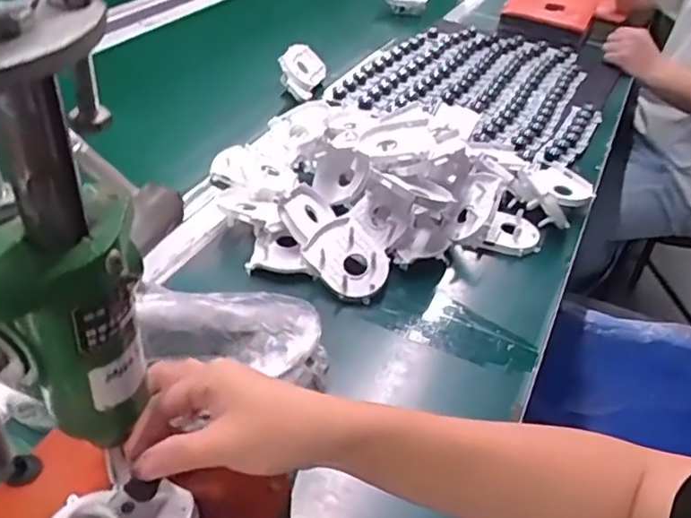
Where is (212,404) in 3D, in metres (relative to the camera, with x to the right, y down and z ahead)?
(-0.072, 0.079, 0.340)

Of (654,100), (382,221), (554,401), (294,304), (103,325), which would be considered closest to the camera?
(103,325)

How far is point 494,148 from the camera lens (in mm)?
788

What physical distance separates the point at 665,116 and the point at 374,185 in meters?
0.684

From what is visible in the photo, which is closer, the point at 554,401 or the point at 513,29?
the point at 554,401

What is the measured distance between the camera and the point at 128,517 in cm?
35.3

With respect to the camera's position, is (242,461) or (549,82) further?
(549,82)

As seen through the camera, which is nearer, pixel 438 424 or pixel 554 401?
pixel 438 424

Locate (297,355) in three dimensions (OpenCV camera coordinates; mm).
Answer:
(-39, 77, 499)

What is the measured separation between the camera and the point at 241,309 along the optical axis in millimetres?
537

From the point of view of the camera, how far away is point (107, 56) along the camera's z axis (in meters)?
1.791

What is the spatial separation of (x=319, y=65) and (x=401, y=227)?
40.6 centimetres

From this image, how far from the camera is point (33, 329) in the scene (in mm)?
239

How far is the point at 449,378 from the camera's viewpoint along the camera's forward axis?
0.539 m

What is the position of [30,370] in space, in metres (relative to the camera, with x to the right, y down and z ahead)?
(-0.126, 0.045, 0.251)

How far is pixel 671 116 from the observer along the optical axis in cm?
104.9

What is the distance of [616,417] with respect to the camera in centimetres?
81.7

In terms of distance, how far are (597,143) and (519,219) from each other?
0.778ft

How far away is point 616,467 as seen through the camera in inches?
14.26

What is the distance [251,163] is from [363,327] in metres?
0.257

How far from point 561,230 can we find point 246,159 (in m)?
0.364

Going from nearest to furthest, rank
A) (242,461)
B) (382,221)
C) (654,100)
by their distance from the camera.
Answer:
(242,461), (382,221), (654,100)

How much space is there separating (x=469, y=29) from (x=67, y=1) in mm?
1008
